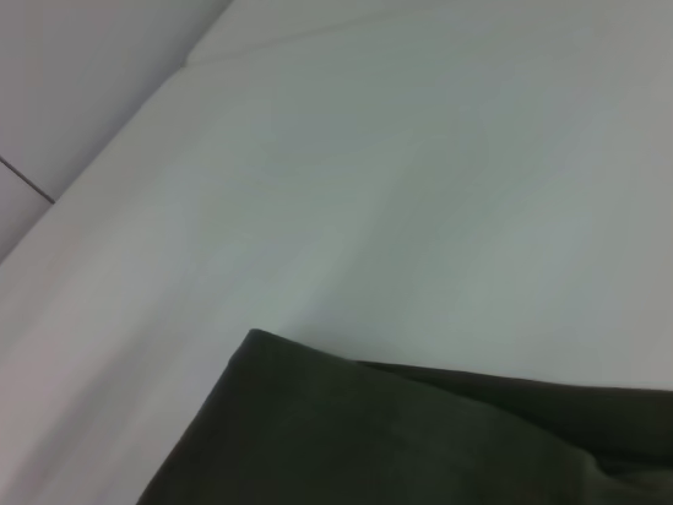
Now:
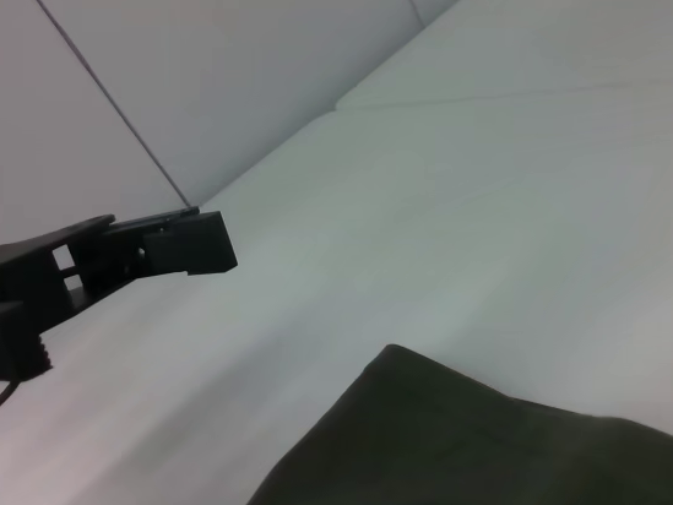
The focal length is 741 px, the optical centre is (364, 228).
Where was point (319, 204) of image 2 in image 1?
[178, 174]
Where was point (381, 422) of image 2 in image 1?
[246, 423]
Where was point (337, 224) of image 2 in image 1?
[198, 195]
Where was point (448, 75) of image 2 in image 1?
[294, 8]
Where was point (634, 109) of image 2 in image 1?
[476, 19]
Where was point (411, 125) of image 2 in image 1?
[262, 70]
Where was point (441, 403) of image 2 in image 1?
[304, 391]
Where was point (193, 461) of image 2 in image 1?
[71, 492]
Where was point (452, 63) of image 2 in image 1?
out of view
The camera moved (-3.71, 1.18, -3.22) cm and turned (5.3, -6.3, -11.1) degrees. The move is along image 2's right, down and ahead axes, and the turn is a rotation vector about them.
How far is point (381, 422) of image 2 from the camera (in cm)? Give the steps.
In image 1: (246, 423)
Lens distortion: small
Without the rotation = (246, 423) rotated by (-5.3, 6.3, 11.1) degrees = (284, 475)
Parallax in x = 284 − 381 = -97 px
Pixels from centre = 284 − 364 = -80 px
Depth = (focal length × move right − pixels from centre × move ahead) ÷ parallax = (741 × (-3.71) − (-80) × (-3.22)) ÷ (-97) = (-2749.11 − 257.6) ÷ (-97) = -3006.71 ÷ (-97) = 31.0 cm
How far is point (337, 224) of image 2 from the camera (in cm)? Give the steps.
In image 1: (198, 195)
Lens distortion: small
Without the rotation = (198, 195) rotated by (-5.3, 6.3, 11.1) degrees = (284, 240)
Parallax in x = 284 − 337 = -53 px
Pixels from centre = 284 − 364 = -80 px
Depth = (focal length × move right − pixels from centre × move ahead) ÷ parallax = (741 × (-3.71) − (-80) × (-3.22)) ÷ (-53) = (-2749.11 − 257.6) ÷ (-53) = -3006.71 ÷ (-53) = 56.7 cm
